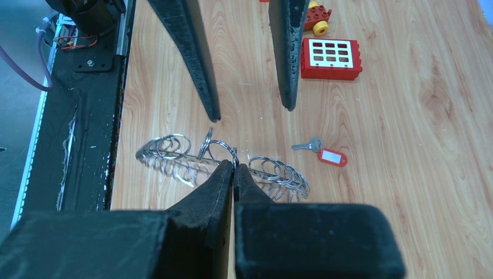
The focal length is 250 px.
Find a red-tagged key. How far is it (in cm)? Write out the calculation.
Location: (331, 157)
Endpoints: (318, 153), (347, 161)
Span in the image = √((347 - 318)² + (161 - 153)²) = 30 px
Actual span ≈ 4.8 cm
Depth = focal length × actual span / span in the image = 250 × 4.8 / 30 = 40.0 cm
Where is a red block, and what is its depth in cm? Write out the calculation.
Location: (331, 60)
Endpoints: (330, 79), (332, 39)
Span in the image = √((332 - 330)² + (79 - 39)²) = 40 px
Actual span ≈ 6.9 cm
Depth = focal length × actual span / span in the image = 250 × 6.9 / 40 = 43.1 cm
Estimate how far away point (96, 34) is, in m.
0.45
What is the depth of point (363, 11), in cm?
50.1
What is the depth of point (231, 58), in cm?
45.9
